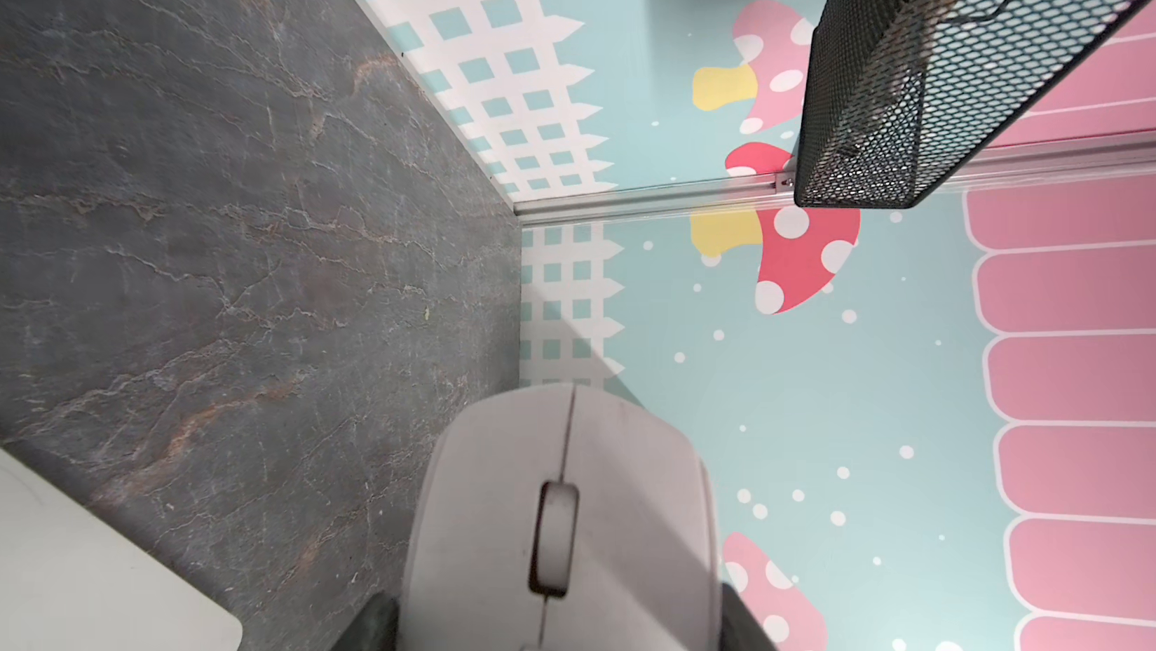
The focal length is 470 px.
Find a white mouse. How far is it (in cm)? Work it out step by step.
Location: (558, 628)
Opposite edges: (404, 582), (720, 591)
Size in the image = sqrt((720 - 404)**2 + (591 - 582)**2) = 316 px
Real size ~ 5.2 cm
Distance = focal length * real size / size in the image = 470 * 5.2 / 316 = 7.7 cm
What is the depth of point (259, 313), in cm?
26.9
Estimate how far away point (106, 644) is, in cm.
18.4
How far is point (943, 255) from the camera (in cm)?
64.4
